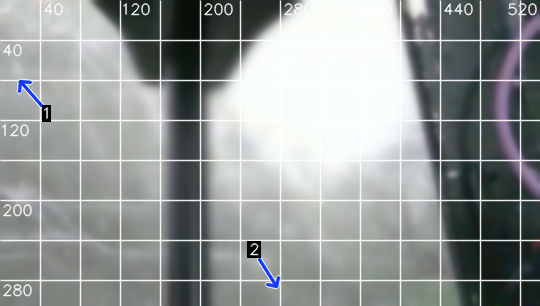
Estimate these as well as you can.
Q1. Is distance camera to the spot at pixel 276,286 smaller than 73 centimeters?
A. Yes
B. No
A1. A

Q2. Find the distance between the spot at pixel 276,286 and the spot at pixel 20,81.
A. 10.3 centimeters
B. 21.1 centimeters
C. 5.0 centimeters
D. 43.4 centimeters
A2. B

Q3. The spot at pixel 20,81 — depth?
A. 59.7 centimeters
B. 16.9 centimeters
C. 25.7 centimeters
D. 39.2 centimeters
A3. D

